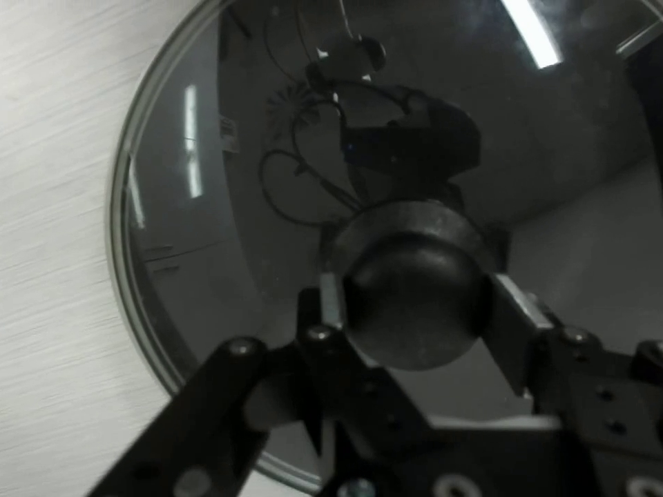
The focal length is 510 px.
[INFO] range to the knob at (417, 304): 161 mm
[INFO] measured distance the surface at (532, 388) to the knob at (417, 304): 41 mm
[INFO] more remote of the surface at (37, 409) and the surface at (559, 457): The surface at (37, 409)
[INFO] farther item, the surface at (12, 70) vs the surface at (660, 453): The surface at (12, 70)
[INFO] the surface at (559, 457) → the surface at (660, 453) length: 15 mm
